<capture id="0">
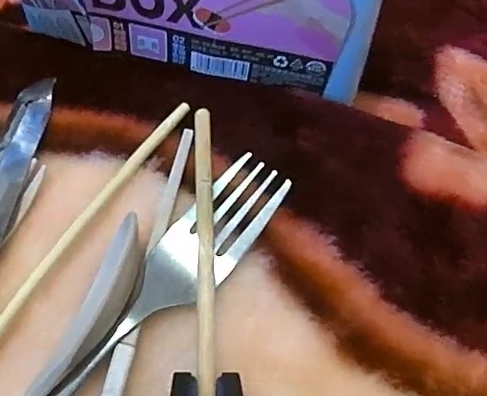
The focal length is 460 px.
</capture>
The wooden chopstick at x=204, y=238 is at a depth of 0.137 metres.
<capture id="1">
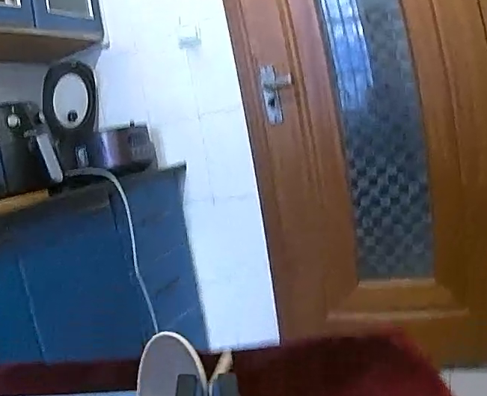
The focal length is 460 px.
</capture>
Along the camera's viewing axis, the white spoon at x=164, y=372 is 0.145 metres out.
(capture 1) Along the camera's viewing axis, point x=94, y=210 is 1.186 metres out.
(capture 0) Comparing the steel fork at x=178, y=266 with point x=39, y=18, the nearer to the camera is the steel fork at x=178, y=266.
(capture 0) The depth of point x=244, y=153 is 0.175 metres.
